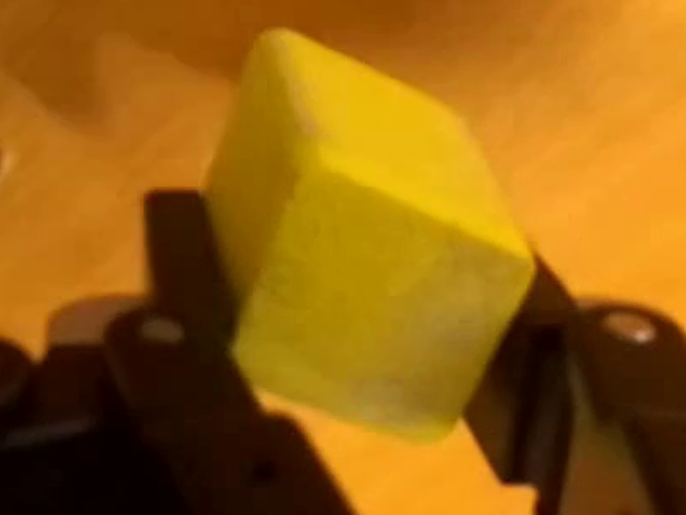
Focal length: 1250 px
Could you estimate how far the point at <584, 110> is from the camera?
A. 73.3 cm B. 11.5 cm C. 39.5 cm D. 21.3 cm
D. 21.3 cm

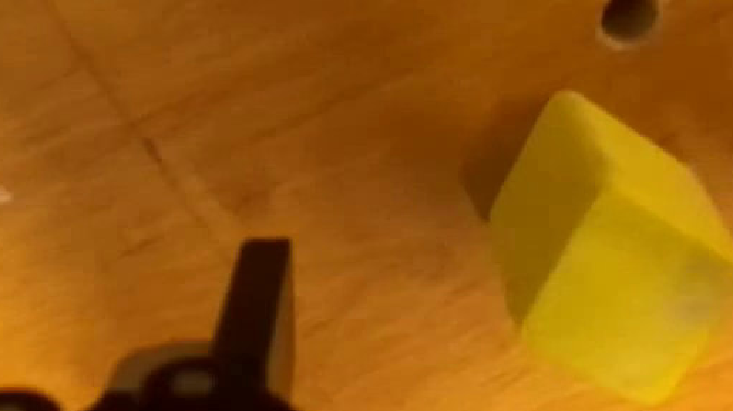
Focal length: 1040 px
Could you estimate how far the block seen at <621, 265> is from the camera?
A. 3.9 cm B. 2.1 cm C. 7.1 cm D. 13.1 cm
D. 13.1 cm

